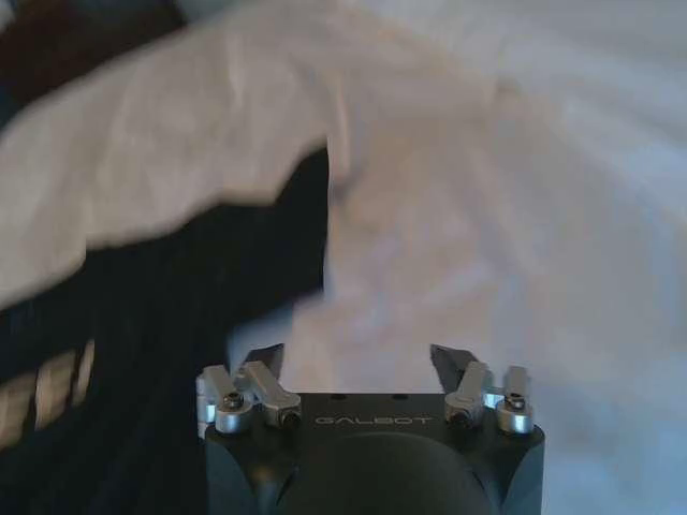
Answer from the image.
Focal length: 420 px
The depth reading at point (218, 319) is 35.2 cm.
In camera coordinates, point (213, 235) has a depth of 43.3 cm.
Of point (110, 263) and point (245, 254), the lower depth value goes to point (245, 254).
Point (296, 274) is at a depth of 36.0 cm.
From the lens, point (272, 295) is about 35.2 cm away.
